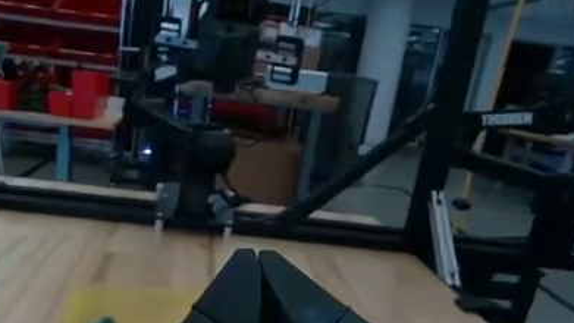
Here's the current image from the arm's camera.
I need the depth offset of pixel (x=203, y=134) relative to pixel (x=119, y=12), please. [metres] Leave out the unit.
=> -3.4
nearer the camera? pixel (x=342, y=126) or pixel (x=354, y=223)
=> pixel (x=354, y=223)
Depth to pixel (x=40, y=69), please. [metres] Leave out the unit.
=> 2.1
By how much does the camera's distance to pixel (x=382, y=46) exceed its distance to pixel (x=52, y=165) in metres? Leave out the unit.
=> 1.8
